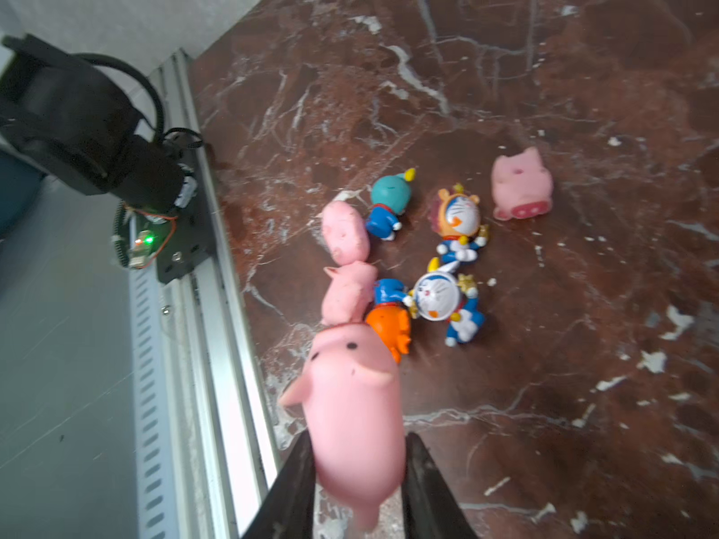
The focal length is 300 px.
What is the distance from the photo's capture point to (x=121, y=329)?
12.42 inches

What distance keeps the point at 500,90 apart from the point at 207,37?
20.36 inches

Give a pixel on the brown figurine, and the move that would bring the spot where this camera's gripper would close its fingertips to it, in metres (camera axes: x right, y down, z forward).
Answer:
[459,215], offset (0.065, -0.083, 0.097)

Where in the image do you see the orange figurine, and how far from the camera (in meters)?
(390, 329), 0.184 meters

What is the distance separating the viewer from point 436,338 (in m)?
0.20

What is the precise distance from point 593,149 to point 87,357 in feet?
1.60

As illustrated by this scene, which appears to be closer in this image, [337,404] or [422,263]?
[337,404]

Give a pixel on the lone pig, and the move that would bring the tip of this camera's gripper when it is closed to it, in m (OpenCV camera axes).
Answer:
(521, 187), offset (0.097, -0.096, 0.086)

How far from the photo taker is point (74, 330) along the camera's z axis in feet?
1.14

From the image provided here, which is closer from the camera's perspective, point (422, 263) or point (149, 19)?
point (422, 263)

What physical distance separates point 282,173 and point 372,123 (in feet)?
0.33

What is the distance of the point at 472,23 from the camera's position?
0.909 feet

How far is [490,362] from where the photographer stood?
182 millimetres

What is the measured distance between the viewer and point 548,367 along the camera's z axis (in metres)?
0.17

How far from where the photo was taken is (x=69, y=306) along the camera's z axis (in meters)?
0.37

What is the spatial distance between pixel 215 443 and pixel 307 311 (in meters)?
0.12

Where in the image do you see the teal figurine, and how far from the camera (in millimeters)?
[390,193], 219 millimeters

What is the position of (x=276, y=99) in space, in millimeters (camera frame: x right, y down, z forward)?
(-98, -186, 354)

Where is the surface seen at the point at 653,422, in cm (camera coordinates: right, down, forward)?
(14.1, 6.9, 14.7)

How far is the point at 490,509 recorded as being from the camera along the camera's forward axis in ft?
0.52

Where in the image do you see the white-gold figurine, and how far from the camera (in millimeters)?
(437, 296), 179 millimeters
